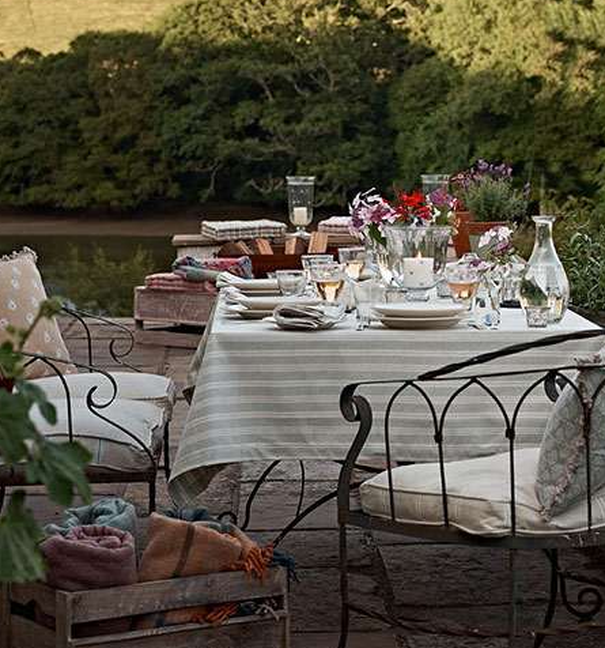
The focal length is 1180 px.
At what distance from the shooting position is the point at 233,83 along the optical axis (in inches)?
568

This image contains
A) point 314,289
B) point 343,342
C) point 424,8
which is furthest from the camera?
point 424,8

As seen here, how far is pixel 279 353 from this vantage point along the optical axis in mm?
2622

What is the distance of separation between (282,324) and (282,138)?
470 inches

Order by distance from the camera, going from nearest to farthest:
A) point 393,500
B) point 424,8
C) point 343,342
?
point 393,500, point 343,342, point 424,8

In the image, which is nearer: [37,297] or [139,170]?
[37,297]

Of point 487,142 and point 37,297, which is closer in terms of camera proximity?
point 37,297

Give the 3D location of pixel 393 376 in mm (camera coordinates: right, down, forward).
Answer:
(203, 116, 2628)

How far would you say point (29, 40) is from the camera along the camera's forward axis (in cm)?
1394

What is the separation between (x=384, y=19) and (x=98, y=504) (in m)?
12.2

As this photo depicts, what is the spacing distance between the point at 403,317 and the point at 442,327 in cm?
10

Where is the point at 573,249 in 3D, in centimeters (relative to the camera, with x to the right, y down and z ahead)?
(115, -31, 499)

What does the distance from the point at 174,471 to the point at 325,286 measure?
0.63m

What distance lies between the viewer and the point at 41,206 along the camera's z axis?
14537 mm

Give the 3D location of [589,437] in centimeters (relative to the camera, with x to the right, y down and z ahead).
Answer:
(52, 20, 213)

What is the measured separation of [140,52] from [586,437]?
41.5 ft

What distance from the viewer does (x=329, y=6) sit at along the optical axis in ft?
46.2

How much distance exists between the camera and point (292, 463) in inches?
162

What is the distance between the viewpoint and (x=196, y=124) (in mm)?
14317

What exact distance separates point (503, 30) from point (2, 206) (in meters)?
6.44

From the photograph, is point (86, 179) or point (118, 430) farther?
point (86, 179)

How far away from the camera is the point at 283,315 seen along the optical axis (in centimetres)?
273

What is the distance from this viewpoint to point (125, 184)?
47.7 ft
